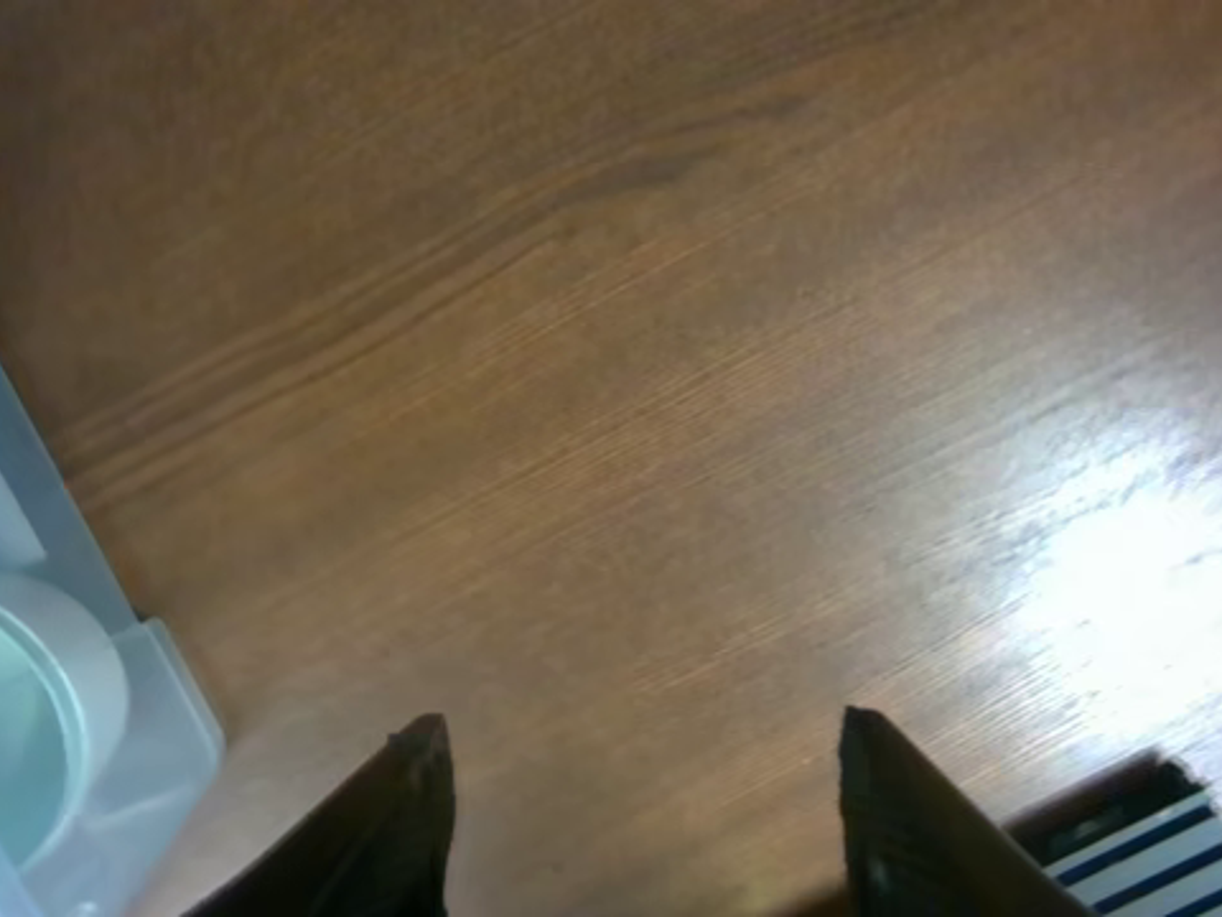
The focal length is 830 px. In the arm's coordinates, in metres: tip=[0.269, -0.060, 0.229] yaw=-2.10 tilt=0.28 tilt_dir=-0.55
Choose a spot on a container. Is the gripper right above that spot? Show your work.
Container: pixel (19, 734)
Spot straight below the gripper: (625, 456)
Gap right in the picture ≈ -0.228 m
Gap up in the picture ≈ -0.103 m
Picture right, in the arm's axes = (cos(yaw), sin(yaw)) = (cos(-2.10), sin(-2.10)) = (-0.505, -0.863)
Picture up, in the arm's axes = (-sin(yaw), cos(yaw)) = (0.863, -0.505)
Move = gap right * picture right + gap up * picture up = -0.228 * (-0.505, -0.863) + (-0.103) * (0.863, -0.505) = (0.026, 0.249) m
Target = tip + move = (0.269, -0.060) + (0.026, 0.249) = (0.295, 0.189) m
Distance to move = sqrt(0.026^2 + 0.249^2) = 0.250 m
Lined up (within 0.02 m)? 0.250 >= 0.02, so no
